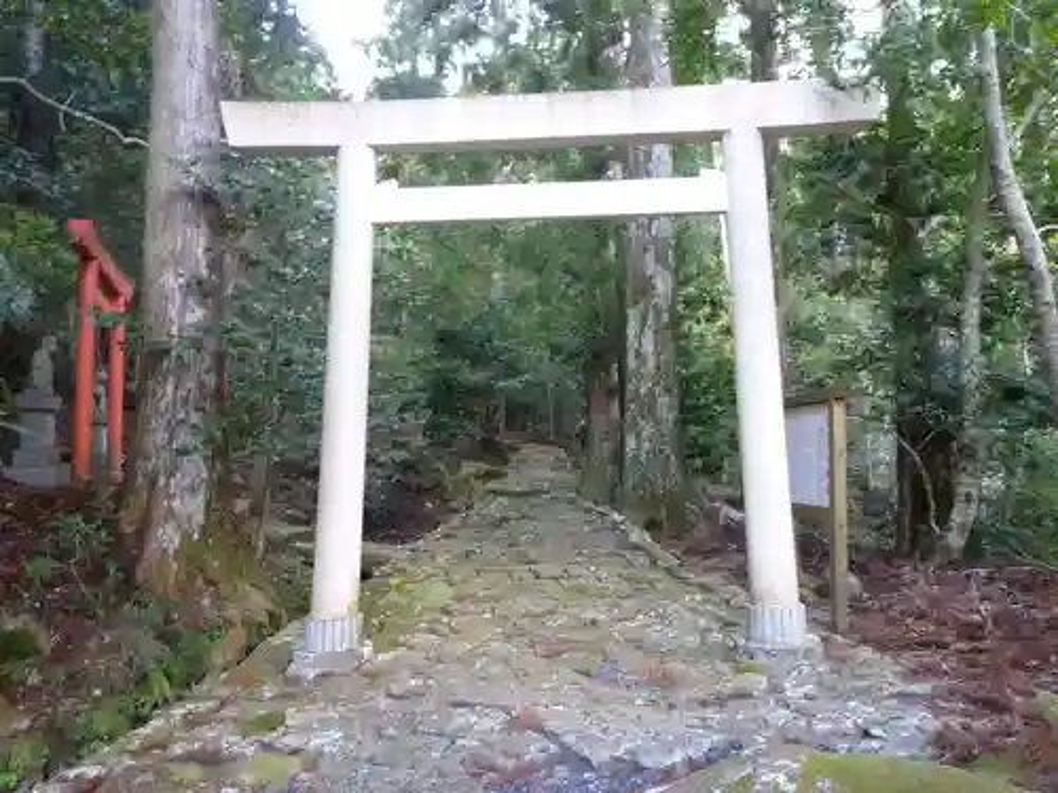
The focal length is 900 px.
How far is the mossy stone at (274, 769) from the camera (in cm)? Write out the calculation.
Edge pixels: (246, 768), (301, 768)
True size ≈ 22.2 cm
Apparent size = 301 - 246 = 55 px
Distance = focal length × true size / apparent size = 900 × 22.2 / 55 = 363.3 cm
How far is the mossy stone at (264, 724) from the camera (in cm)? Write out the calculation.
Edge pixels: (241, 730), (286, 714)
True size ≈ 21.5 cm
Apparent size = √((286 - 241)² + (730 - 714)²) = 48 px
Distance = focal length × true size / apparent size = 900 × 21.5 / 48 = 403.1 cm
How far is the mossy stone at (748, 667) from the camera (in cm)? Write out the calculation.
Edge pixels: (731, 667), (763, 667)
True size ≈ 16.6 cm
Apparent size = 763 - 731 = 32 px
Distance = focal length × true size / apparent size = 900 × 16.6 / 32 = 466.9 cm
